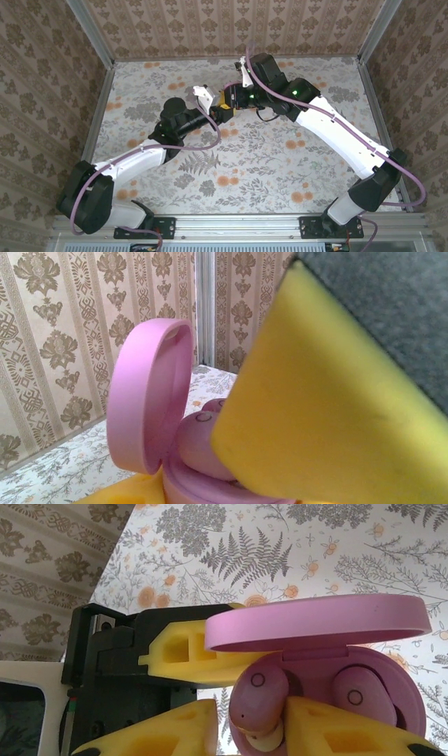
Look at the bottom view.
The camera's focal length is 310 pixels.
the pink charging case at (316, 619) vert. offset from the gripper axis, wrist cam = 3.9 centimetres up
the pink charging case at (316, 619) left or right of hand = right
